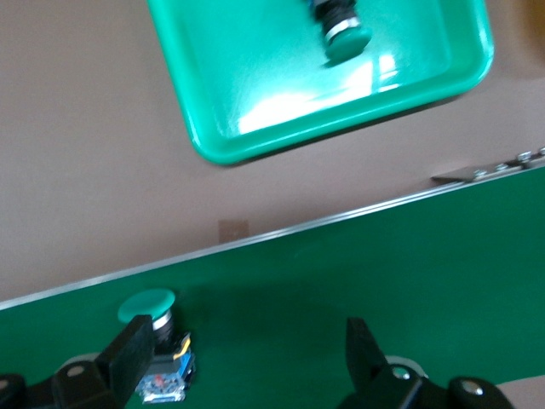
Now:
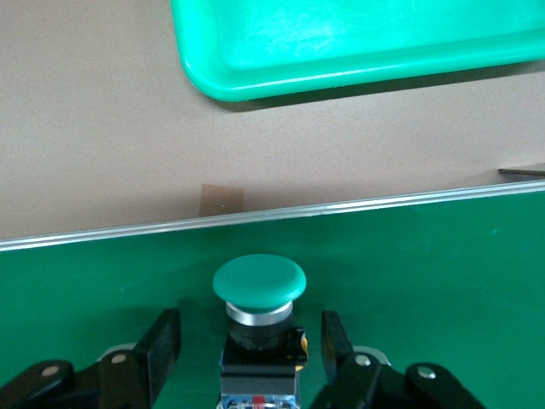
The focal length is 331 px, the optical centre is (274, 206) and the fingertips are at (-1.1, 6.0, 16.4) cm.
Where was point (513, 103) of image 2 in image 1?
[431, 129]
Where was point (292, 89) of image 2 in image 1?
[268, 148]
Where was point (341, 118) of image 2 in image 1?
[308, 159]
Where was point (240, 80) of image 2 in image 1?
[233, 148]
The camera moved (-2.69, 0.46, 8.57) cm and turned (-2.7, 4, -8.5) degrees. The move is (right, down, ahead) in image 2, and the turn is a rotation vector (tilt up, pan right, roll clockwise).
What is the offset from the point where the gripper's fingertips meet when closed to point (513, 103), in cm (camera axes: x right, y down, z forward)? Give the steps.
Match in image 1: (431, 129)
Lens distortion: small
With the camera's turn undone = (431, 129) rotated by (2.7, -4, 8.5) degrees = (416, 137)
Disparity in x = 416 − 513 = -97 px
Pixels from centre = 416 − 274 = 142 px
Depth = (focal length × move right − pixels from centre × move ahead) ÷ disparity = (331 × (-2.69) − 142 × 8.57) ÷ (-97) = (-890.39 − 1216.94) ÷ (-97) = -2107.33 ÷ (-97) = 21.7 cm
Right of the camera ≈ 15.9 cm
Down from the camera ≈ -6.9 cm
From the fingertips = (right, down, depth) − fingertips = (15.9, -6.9, 21.7) − (-1.1, 6.0, 16.4) = (17.0, -12.9, 5.3) cm
If I closed now, would that point be between the fingertips? no
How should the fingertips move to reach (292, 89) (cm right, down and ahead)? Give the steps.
Match in image 1: (268, 148)
Lens distortion: small
With the camera's turn undone = (268, 148) rotated by (2.7, -4, 8.5) degrees = (255, 130)
Disparity in y = 130 − 89 = 41 px
Pixels from centre = 130 − 206 = -76 px
Depth = (focal length × move down − pixels from centre × move ahead) ÷ disparity = (331 × 0.46 − (-76) × 8.57) ÷ 41 = (152.26 − (-651.32)) ÷ 41 = 803.58 ÷ 41 = 19.6 cm
Right of the camera = (x − centre x) × depth ÷ focal length = (292 − 274) × 19.6 ÷ 331 = 1.1 cm
Down from the camera = (y − centre y) × depth ÷ focal length = (89 − 206) × 19.6 ÷ 331 = -6.9 cm
From the fingertips = (right, down, depth) − fingertips = (1.1, -6.9, 19.6) − (-1.1, 6.0, 16.4) = (2.2, -12.9, 3.2) cm
If I closed now, would that point be between the fingertips? no
